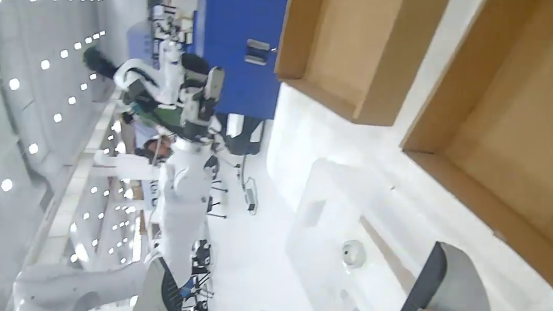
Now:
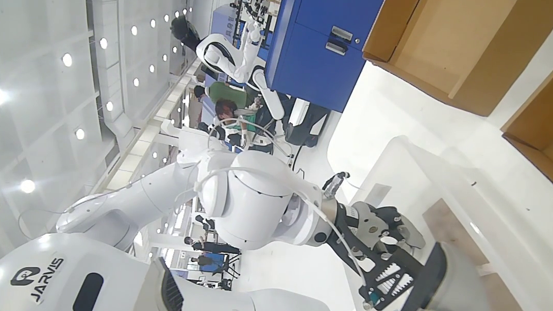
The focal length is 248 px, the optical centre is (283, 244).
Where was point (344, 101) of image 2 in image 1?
[273, 110]
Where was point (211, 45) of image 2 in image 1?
[130, 71]
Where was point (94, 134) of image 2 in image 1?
[22, 182]
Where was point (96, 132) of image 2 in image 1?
[24, 178]
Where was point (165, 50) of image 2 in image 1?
[83, 79]
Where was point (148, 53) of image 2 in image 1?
[64, 85]
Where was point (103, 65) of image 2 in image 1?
[18, 107]
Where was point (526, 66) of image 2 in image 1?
[415, 76]
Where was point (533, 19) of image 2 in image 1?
[413, 35]
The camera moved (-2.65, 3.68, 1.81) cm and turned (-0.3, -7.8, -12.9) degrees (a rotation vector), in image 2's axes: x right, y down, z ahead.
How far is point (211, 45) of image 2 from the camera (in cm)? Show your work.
Same point in image 1: (130, 71)
Lens distortion: too large to triangulate
Depth: about 192.1 cm
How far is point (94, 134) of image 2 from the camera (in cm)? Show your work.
Same point in image 1: (22, 182)
Lens distortion: too large to triangulate
Depth: about 448.7 cm
